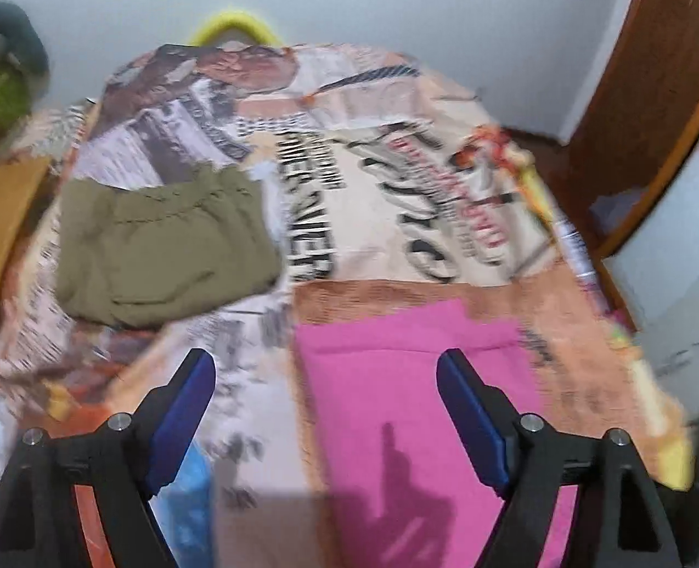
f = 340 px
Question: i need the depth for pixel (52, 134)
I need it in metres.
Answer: 0.518 m

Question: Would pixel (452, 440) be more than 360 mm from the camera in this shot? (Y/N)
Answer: N

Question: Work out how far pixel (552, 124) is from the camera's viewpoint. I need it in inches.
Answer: 72.0 in

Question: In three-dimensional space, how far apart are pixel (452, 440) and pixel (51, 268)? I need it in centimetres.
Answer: 46.4 cm

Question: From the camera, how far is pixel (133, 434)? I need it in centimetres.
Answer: 6.2 cm

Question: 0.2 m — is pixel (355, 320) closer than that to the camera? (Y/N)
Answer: N

